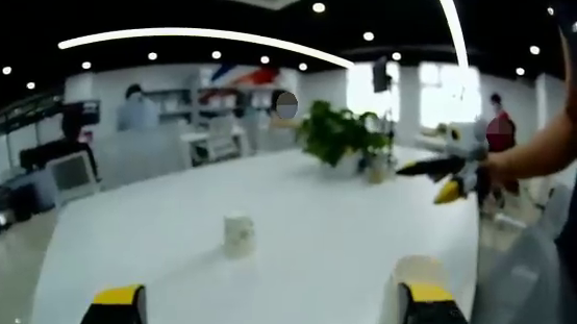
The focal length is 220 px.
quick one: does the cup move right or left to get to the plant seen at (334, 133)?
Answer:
right
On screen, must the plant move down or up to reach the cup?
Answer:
down
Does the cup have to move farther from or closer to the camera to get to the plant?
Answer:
farther
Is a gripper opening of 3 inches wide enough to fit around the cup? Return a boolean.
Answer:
true
